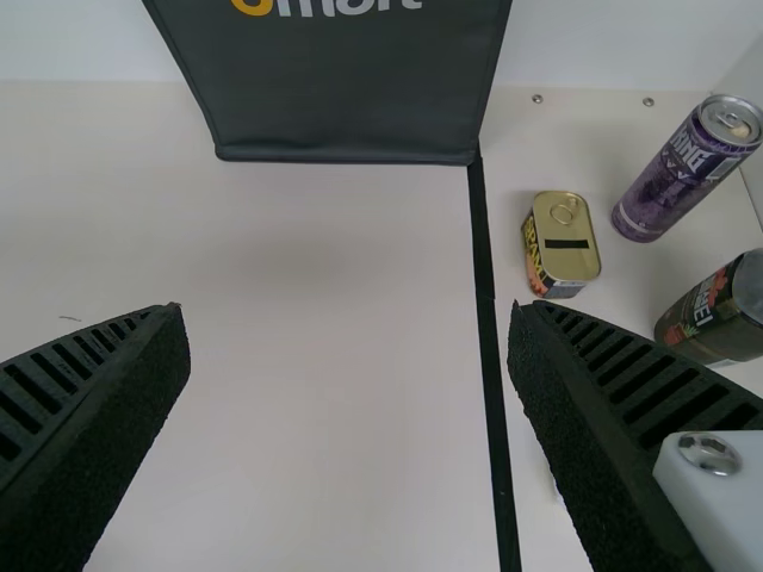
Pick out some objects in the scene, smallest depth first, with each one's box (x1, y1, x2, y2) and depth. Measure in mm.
- purple drink can: [612, 95, 763, 243], 372 mm
- black fabric bin: [143, 0, 510, 164], 439 mm

